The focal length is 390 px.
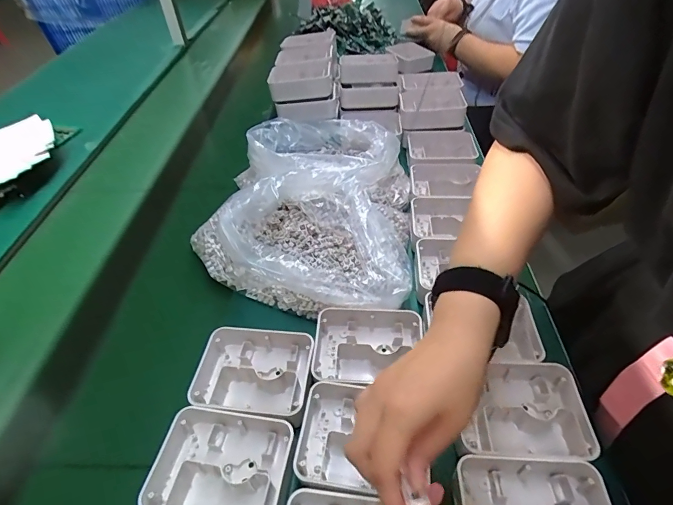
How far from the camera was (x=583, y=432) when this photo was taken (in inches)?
14.88

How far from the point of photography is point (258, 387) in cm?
45.6

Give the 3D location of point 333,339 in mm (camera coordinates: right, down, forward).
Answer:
(-3, 111, 493)

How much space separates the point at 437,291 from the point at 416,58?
0.893 meters

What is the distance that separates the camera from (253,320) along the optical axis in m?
0.545

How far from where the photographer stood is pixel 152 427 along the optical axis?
457 millimetres

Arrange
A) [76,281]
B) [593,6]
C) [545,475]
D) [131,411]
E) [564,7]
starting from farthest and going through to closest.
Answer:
[76,281]
[131,411]
[545,475]
[564,7]
[593,6]

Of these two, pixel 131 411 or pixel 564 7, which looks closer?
pixel 564 7

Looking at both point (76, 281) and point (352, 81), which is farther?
point (352, 81)

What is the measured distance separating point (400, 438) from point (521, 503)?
221 mm

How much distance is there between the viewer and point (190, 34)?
130.2 cm

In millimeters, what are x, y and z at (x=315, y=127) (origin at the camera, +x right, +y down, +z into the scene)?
(-41, -247, 767)

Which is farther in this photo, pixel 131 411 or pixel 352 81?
pixel 352 81

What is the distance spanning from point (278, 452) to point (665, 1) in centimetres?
45.0

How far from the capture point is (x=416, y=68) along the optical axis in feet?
3.251

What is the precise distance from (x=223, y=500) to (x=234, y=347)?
16.7 centimetres

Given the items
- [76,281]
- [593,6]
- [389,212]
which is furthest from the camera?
[76,281]

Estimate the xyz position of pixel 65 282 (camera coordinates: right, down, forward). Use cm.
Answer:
(-47.7, 5.2, 68.1)

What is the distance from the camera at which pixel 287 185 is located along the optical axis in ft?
1.773

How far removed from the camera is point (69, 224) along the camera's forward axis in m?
0.716

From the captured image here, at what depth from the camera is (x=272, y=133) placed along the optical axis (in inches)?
28.50

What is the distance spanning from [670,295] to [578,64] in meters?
0.158

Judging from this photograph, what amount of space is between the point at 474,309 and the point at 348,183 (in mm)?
358
